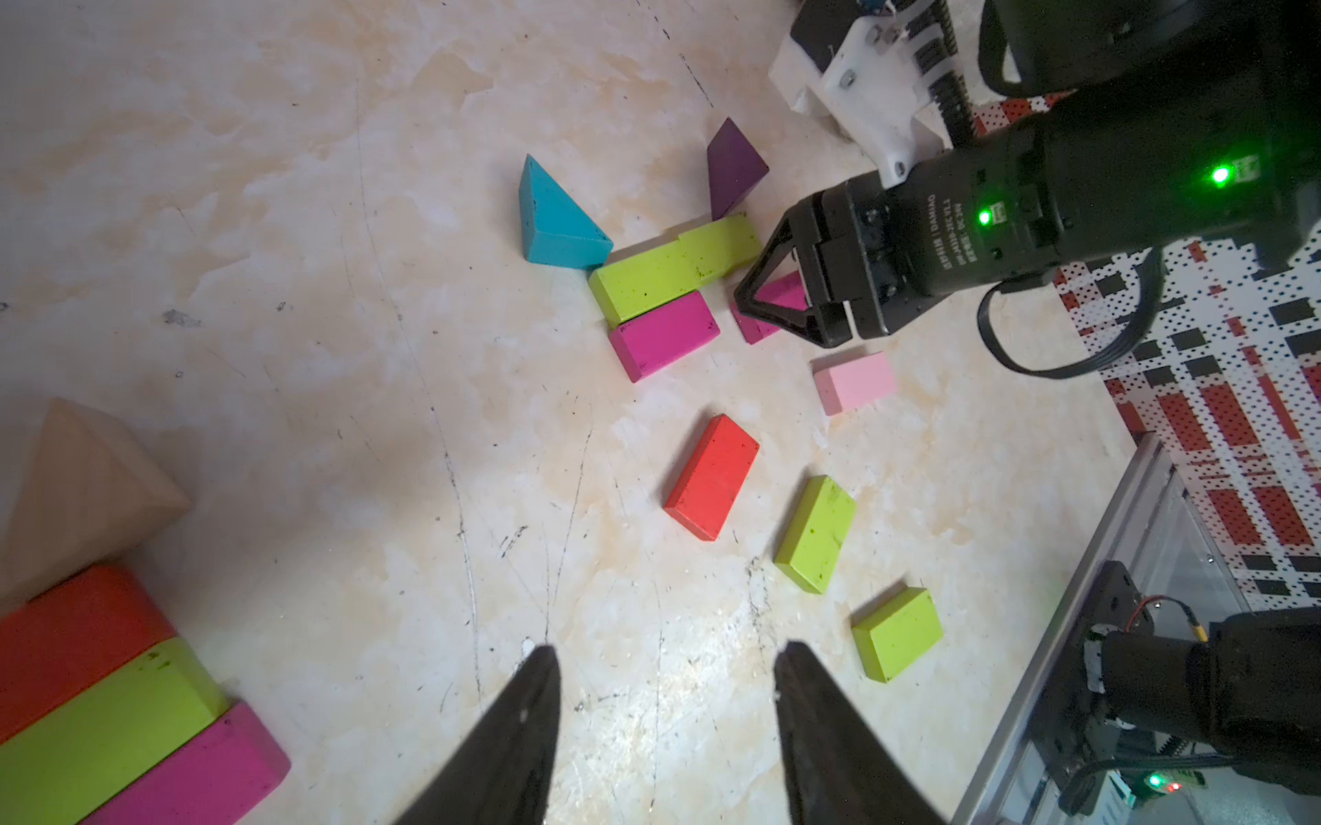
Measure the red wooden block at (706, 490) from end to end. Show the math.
Actual size: about 6.1 cm
Edge pixels: (687, 527), (741, 428)
Apparent size = sqrt((741 - 687)^2 + (527 - 428)^2) = 113 px
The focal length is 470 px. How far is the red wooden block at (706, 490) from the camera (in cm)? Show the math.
Depth = focal length * actual size / apparent size = 470 * 6.1 / 113 = 25.4 cm
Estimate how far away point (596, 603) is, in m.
0.225
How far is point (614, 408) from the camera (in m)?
0.251
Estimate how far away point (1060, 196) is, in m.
0.156
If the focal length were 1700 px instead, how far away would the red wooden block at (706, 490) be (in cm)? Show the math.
Depth = focal length * actual size / apparent size = 1700 * 6.1 / 113 = 91.8 cm
